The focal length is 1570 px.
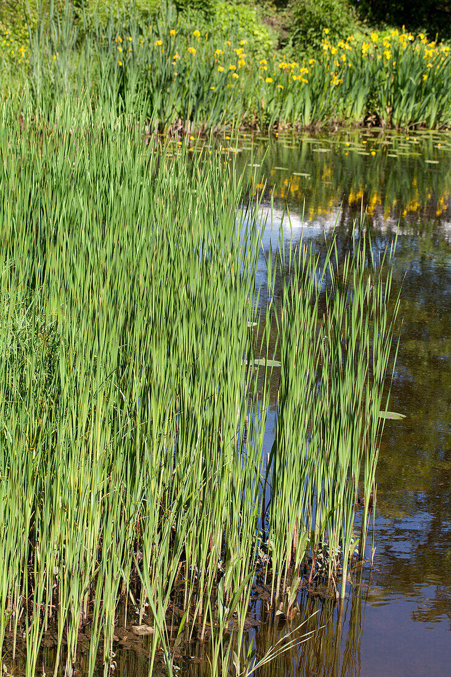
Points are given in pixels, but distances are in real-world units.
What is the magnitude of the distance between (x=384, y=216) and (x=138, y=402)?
9293 mm

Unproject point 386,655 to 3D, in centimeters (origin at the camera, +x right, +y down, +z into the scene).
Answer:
(42, 83, 409)

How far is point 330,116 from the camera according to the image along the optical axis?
19.9 metres

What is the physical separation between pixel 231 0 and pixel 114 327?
102 feet

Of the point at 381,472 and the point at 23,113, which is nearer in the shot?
the point at 381,472

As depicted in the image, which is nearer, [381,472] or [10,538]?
[10,538]

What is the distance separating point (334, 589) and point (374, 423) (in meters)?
0.49

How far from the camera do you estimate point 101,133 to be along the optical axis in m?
7.53

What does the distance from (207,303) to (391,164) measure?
12882 mm

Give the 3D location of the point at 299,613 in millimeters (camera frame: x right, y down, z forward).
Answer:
(205, 766, 4363)

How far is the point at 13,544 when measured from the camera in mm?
3549

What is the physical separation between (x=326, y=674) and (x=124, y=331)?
1.41 m

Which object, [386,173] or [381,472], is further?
[386,173]

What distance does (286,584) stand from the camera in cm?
442

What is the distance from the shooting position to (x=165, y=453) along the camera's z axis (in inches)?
166

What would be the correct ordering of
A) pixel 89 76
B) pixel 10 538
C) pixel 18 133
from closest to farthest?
pixel 10 538
pixel 18 133
pixel 89 76

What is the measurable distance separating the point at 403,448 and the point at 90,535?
2.42 metres

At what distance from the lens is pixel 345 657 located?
4074 mm

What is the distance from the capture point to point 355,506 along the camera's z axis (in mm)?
5219

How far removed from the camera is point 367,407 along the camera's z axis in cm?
454

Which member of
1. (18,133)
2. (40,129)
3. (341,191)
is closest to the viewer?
(18,133)

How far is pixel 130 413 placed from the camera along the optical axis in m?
4.25

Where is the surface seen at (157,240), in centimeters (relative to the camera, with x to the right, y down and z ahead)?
(-23, -33, 531)
